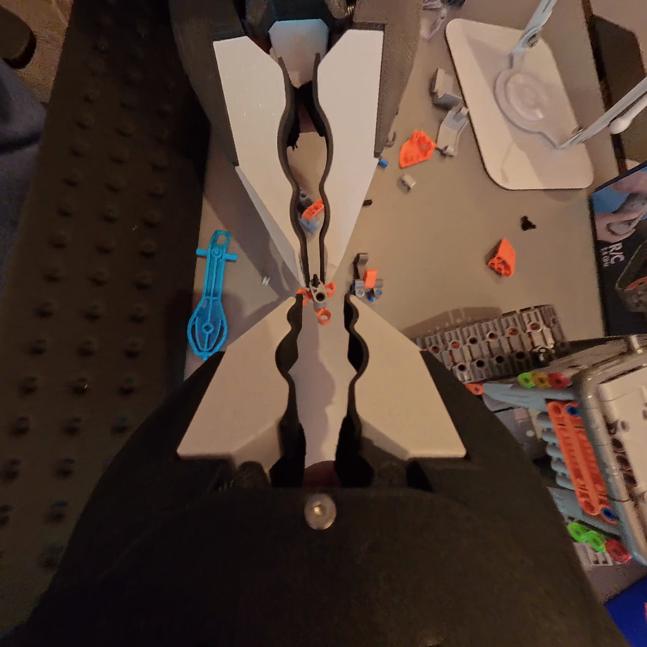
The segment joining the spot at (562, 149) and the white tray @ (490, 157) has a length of 11.8 cm.
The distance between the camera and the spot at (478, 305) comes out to 26.3 cm.
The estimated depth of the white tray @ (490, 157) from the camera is 29.9 cm.
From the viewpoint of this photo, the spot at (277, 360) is 9.0 cm away.
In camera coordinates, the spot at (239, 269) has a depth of 21.2 cm.
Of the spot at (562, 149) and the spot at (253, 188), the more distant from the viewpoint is the spot at (562, 149).
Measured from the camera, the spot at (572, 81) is 36.9 cm away.
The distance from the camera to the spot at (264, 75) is 10.6 cm.
